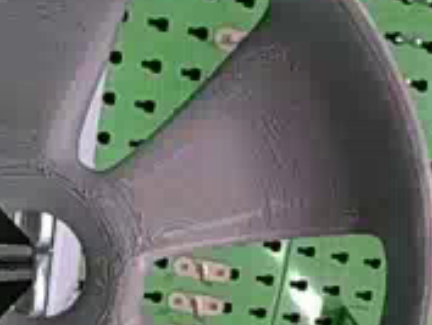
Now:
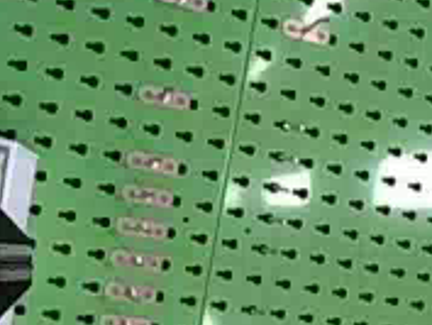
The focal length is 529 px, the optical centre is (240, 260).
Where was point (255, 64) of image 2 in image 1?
out of view
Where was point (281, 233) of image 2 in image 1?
hidden
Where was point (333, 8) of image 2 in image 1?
out of view
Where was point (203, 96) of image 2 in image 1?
out of view
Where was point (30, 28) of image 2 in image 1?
out of view
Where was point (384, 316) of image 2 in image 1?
out of view
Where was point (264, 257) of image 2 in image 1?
hidden
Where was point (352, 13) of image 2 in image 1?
out of view
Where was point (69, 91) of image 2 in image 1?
out of view
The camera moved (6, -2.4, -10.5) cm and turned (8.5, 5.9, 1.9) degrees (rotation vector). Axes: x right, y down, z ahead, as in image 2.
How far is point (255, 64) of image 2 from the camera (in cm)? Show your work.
Same point in image 1: out of view, so can't triangulate
Depth by eye ≈ 81.8 cm
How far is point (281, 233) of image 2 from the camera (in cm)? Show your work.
Same point in image 1: hidden, so can't triangulate
Depth by eye ≈ 85.4 cm
